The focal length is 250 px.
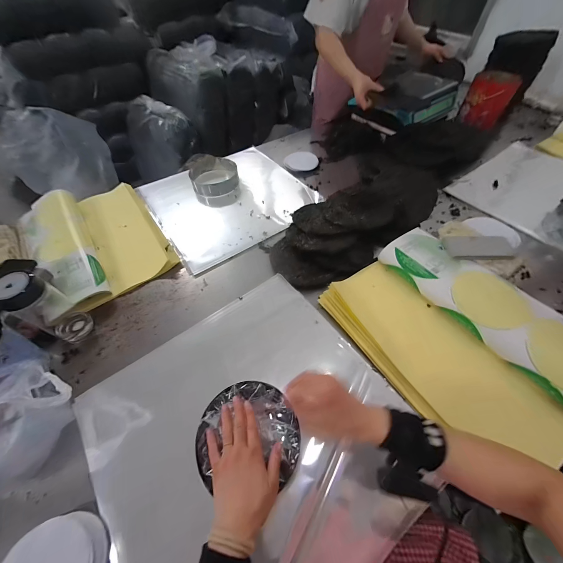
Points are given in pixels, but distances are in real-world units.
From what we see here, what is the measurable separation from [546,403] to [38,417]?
3.204 feet

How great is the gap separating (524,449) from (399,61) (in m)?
1.766

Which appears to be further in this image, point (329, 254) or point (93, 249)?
point (93, 249)

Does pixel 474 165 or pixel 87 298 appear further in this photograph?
pixel 474 165

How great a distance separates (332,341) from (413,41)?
1.553 m

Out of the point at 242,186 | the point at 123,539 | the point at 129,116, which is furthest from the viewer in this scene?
the point at 129,116

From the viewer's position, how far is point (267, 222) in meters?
0.815

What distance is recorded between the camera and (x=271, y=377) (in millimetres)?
569

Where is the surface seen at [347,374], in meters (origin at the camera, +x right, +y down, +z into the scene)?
(0.143, 0.200, 0.532)

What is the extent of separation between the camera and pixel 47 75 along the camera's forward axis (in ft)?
5.454

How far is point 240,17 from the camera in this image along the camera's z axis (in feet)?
6.302

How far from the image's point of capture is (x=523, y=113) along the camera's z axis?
1275 mm

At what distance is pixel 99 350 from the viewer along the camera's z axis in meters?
0.582

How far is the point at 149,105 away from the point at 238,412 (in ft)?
7.118

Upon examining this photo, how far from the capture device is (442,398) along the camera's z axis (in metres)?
0.576

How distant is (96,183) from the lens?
1.837 m

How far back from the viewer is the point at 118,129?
212.8 centimetres

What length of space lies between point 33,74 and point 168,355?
89.60 inches

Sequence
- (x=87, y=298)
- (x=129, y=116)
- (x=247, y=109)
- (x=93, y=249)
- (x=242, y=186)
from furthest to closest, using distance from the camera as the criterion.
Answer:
(x=129, y=116), (x=247, y=109), (x=242, y=186), (x=93, y=249), (x=87, y=298)

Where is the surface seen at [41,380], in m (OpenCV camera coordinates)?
(-0.400, 0.165, 0.410)

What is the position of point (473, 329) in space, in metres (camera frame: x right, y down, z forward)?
(0.425, 0.107, 0.546)

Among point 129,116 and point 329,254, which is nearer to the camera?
point 329,254

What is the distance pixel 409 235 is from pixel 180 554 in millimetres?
841
